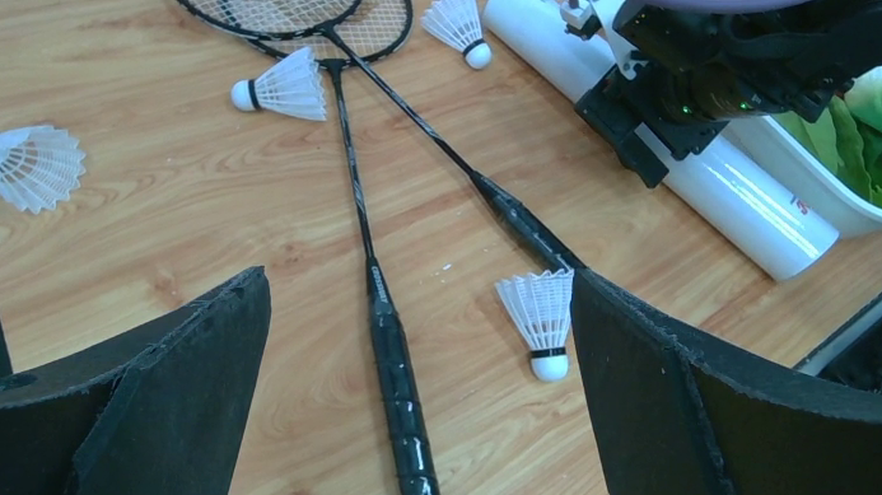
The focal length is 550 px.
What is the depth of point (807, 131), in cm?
53.0
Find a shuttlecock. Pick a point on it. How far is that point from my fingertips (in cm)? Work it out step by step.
Where the fingertips would meet: at (419, 279), depth ≈ 14.9 cm
Shuttlecock: at (536, 294), depth ≈ 39.4 cm
Forward = object depth − fingertip depth = 39.4 − 14.9 = 24.5 cm
Right of the fingertips ≈ 8.1 cm
Down from the fingertips ≈ 4.0 cm
Straight-line distance = √(forward² + right² + down²) = √(24.5² + 8.1² + 4.0²) = 26.1 cm
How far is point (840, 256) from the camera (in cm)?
54.1
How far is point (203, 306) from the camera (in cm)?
11.2
